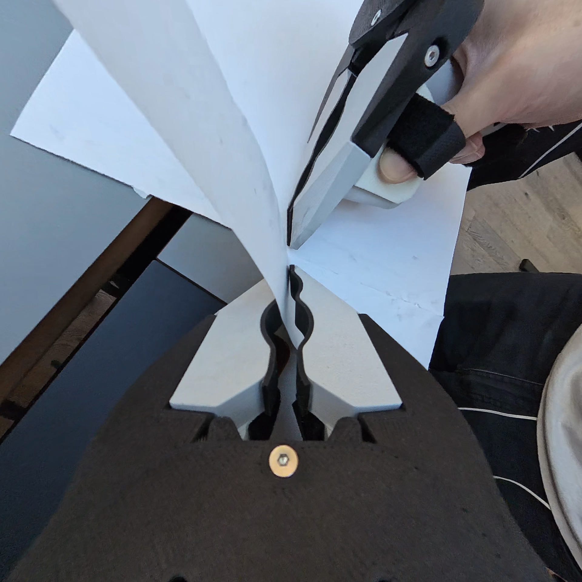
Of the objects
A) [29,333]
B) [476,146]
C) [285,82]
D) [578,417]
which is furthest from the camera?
[578,417]

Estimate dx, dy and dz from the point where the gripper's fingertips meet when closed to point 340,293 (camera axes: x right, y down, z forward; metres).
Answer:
(0.035, 0.016, 0.018)

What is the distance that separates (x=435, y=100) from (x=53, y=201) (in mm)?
199

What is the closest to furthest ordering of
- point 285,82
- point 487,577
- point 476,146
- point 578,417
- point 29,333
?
point 487,577 → point 29,333 → point 476,146 → point 285,82 → point 578,417

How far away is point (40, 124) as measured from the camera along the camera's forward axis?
12.0cm

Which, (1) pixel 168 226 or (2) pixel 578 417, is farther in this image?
(2) pixel 578 417

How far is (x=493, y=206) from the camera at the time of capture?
1.577m

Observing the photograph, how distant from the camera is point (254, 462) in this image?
50mm

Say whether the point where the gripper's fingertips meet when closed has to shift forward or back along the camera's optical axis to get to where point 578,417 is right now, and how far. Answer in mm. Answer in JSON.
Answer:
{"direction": "forward", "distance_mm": 101}

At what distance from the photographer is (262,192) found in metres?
0.097

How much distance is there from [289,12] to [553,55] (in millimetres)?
167

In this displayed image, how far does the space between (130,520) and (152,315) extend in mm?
103

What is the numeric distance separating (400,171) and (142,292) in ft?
0.492

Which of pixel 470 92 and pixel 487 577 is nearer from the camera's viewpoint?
pixel 487 577

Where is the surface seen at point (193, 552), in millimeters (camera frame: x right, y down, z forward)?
(-16, 42, 39)

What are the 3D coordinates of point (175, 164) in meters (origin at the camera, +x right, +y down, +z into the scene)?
(-0.066, -0.073, 0.141)

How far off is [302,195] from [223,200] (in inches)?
3.20

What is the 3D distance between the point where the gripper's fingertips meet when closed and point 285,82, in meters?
0.132

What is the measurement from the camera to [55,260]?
11.9cm

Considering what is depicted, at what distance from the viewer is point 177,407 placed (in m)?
0.064

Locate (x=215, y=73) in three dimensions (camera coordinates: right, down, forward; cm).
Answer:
(-2.1, -5.9, 6.7)

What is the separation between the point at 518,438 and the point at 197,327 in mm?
406

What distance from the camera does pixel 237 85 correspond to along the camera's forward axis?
0.515 ft

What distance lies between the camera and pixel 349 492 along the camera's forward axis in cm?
4.6

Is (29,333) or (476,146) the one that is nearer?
(29,333)

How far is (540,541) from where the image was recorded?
28.7 cm

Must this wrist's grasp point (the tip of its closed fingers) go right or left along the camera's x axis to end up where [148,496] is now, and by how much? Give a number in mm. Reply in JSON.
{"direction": "left", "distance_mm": 26}
